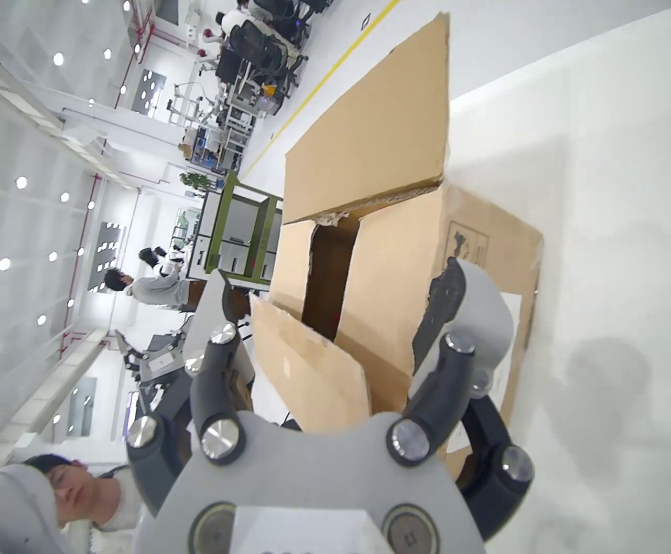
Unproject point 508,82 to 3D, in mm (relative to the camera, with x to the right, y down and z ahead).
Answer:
(217, -217, 271)

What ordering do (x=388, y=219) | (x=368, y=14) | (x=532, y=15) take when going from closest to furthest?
(x=388, y=219) < (x=532, y=15) < (x=368, y=14)

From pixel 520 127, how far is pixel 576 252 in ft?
0.492

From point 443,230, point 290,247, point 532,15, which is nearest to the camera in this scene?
point 443,230

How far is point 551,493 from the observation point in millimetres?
188

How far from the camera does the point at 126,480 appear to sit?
73.9 centimetres

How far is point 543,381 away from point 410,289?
0.574ft

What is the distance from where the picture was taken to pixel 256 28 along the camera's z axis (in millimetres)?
3276

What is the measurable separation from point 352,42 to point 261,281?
240.5 cm

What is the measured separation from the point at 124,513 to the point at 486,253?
1144 mm

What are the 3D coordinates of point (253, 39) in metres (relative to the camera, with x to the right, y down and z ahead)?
(-0.970, -3.144, 3.300)

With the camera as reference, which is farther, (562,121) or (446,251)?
(562,121)

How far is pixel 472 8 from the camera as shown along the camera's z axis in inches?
43.22

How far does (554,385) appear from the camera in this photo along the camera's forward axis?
0.671ft

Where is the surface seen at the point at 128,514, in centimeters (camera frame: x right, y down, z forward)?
(-58.4, 74.3, 67.0)

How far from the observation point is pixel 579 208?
0.674ft

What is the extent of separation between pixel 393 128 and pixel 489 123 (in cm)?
18.9

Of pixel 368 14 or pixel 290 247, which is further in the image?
pixel 368 14

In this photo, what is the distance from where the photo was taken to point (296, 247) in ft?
1.186

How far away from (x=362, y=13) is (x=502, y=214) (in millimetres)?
3129

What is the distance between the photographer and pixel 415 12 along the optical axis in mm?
1505

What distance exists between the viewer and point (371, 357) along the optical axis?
0.640ft

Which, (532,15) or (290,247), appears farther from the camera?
(532,15)
